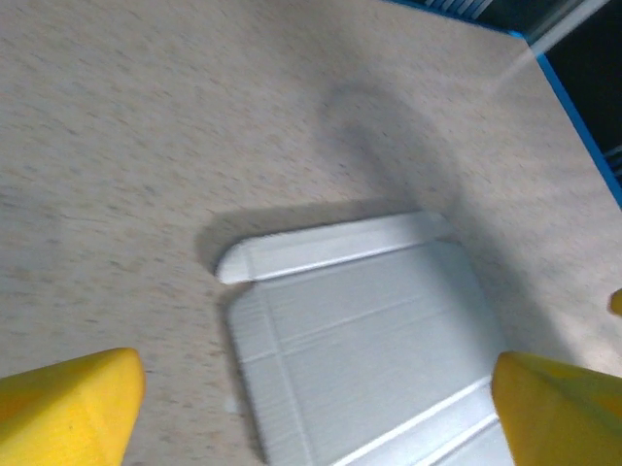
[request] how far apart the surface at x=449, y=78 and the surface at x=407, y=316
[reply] ~348 mm
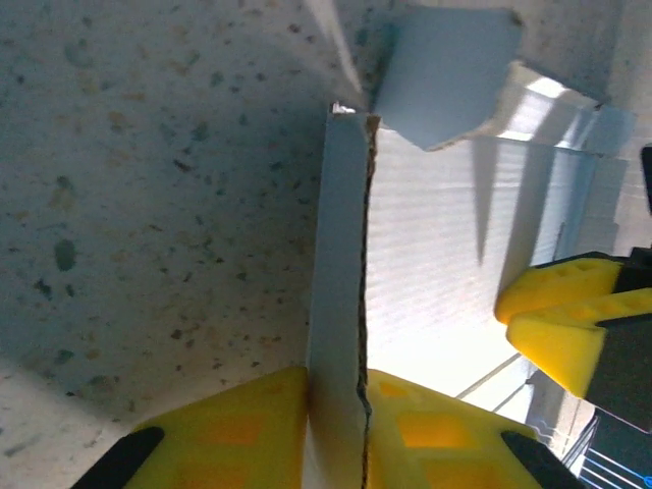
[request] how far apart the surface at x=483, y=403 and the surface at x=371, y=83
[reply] ~209 mm
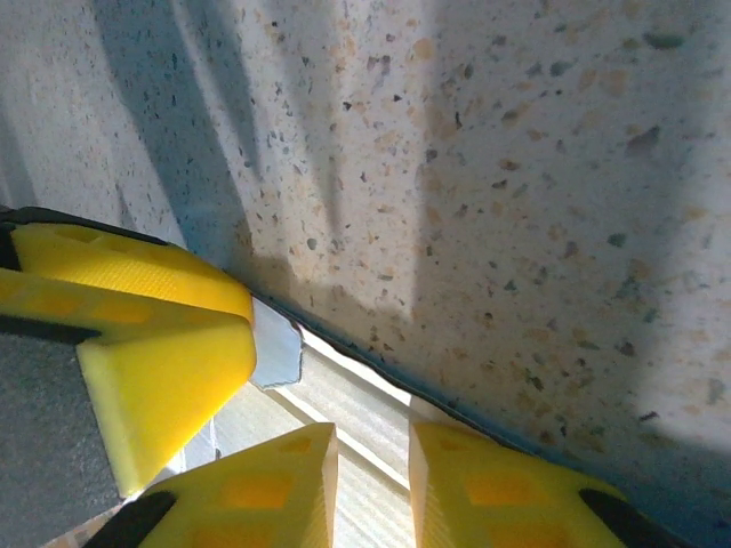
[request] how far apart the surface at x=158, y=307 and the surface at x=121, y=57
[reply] ~121 mm
